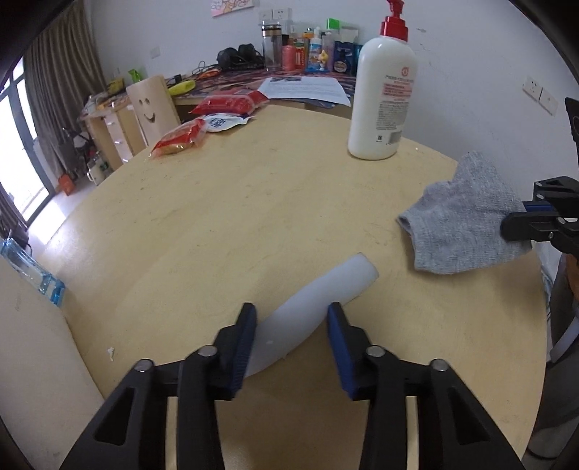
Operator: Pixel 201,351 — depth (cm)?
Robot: Approximately 7.2 cm.
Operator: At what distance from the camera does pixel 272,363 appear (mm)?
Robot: Its depth is about 111 mm.
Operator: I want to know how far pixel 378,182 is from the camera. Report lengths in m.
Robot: That's 0.205 m.
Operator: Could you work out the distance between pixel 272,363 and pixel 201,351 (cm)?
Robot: About 5.1 cm apart.
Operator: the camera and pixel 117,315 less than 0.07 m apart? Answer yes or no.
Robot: No
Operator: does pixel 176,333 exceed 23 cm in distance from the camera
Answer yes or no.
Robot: No
